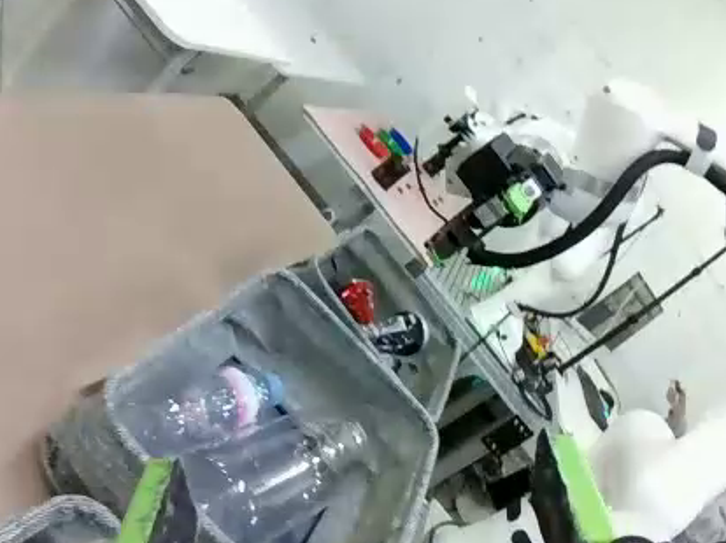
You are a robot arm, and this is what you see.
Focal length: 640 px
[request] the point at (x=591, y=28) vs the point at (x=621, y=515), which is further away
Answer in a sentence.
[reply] Between the point at (x=591, y=28) and the point at (x=621, y=515), the greater distance from the camera belongs to the point at (x=591, y=28).
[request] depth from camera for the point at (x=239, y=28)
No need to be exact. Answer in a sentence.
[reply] The z-distance from the camera to the point at (x=239, y=28) is 5ft.
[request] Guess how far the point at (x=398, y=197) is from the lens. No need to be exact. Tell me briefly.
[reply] The camera depth at the point at (x=398, y=197) is 7ft.
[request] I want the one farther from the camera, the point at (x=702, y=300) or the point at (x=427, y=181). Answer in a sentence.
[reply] Between the point at (x=702, y=300) and the point at (x=427, y=181), the one lying at greater depth is the point at (x=702, y=300).
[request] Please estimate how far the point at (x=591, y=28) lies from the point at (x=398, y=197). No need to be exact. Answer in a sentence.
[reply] Measured point to point, the point at (x=591, y=28) and the point at (x=398, y=197) are 6ft apart.
